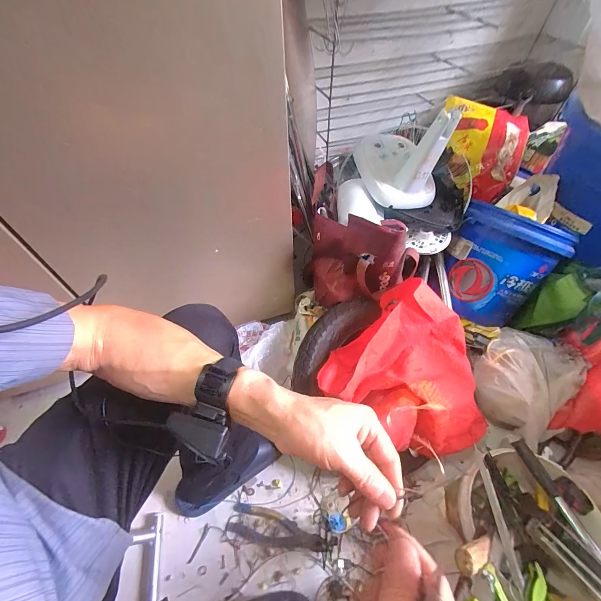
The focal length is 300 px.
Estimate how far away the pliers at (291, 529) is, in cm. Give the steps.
Edges: (234, 510), (336, 540)
Actual span parallel to the image plane ≈ 22.0 cm
Apparent span = √((336 − 234)² + (540 − 510)²) = 106 px
Distance = focal length × actual span / apparent span = 300 × 22.0 / 106 = 62.3 cm
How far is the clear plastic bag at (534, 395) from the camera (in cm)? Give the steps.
Edges: (547, 338), (498, 427)
Actual span parallel to the image plane ≈ 24.1 cm
Apparent span = √((547 − 498)² + (427 − 338)²) = 102 px
Distance = focal length × actual span / apparent span = 300 × 24.1 / 102 = 70.9 cm
